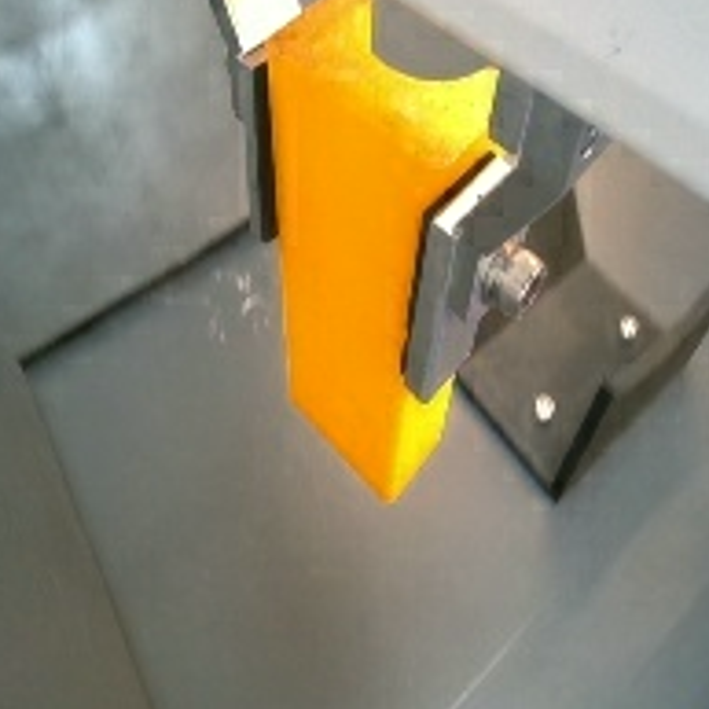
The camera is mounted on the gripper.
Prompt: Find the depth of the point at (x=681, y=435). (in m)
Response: 0.33m

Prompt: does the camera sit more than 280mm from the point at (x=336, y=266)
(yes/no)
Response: no

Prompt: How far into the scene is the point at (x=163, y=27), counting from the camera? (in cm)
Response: 36cm

